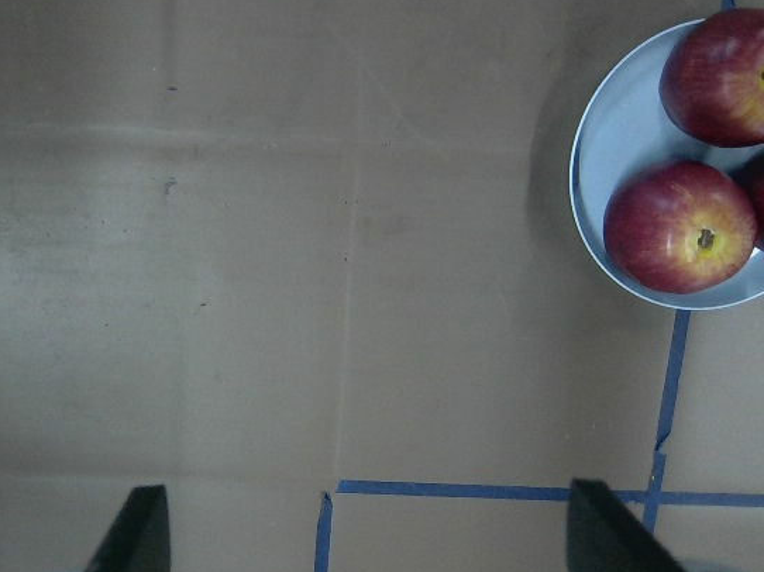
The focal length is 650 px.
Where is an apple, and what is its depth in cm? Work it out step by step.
Pixel: (681, 226)
Endpoints: (658, 166), (699, 289)
Size in the image = √((699 - 658)² + (289 - 166)²) = 130 px
True size ≈ 7.5 cm
Depth = focal length · true size / size in the image = 650 · 7.5 / 130 = 37.5 cm
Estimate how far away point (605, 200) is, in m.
0.424
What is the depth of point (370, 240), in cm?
43.3
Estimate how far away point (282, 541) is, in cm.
47.0
